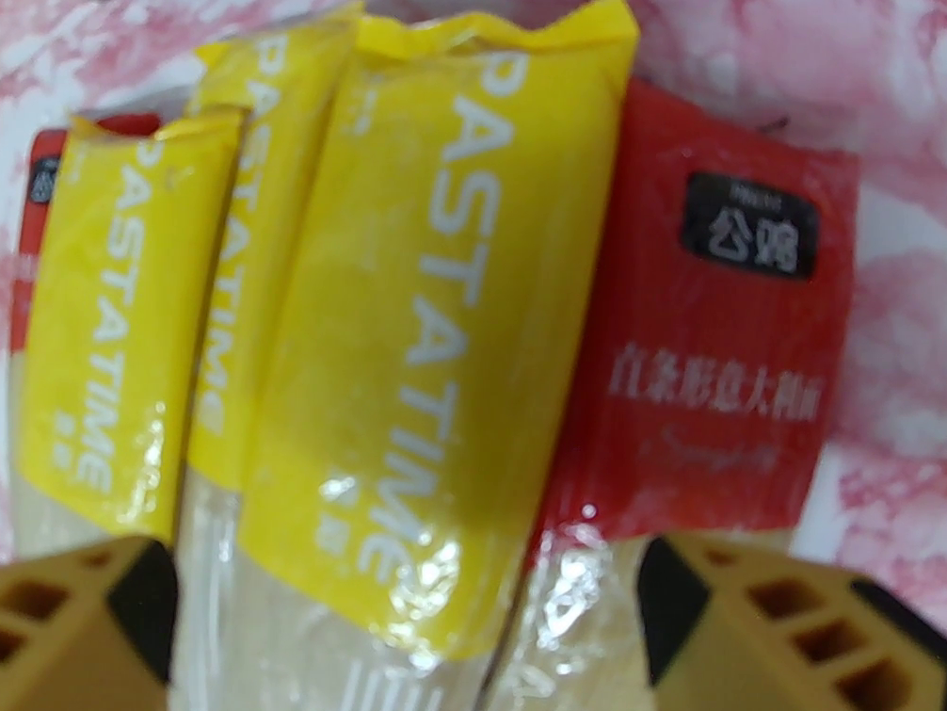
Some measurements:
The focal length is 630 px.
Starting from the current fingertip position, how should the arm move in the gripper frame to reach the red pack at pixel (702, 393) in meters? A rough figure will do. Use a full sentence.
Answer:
Expressed in the hand's own frame, the displacement to the red pack at pixel (702, 393) is 0.07 metres to the right, 0.00 metres up and 0.05 metres forward.
